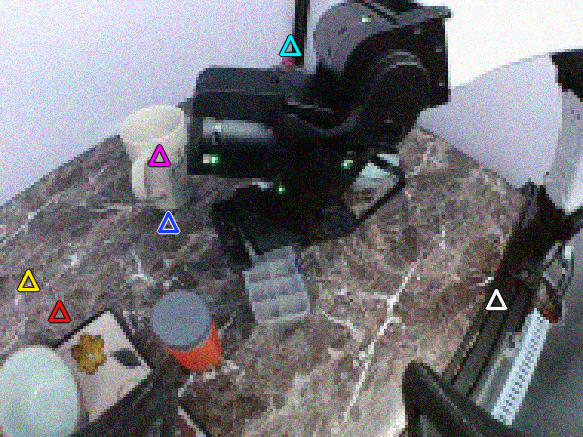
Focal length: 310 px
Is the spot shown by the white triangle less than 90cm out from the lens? Yes
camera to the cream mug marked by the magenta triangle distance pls 36.6cm
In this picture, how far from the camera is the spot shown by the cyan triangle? 84.4cm
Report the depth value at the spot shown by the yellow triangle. 35.6cm
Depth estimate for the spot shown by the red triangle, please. 33.5cm
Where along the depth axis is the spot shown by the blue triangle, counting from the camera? 44.1cm
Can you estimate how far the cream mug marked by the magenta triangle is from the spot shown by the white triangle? 51.0cm
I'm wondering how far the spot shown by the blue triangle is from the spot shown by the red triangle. 20.9cm
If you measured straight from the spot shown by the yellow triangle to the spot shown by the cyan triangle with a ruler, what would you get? 88.4cm
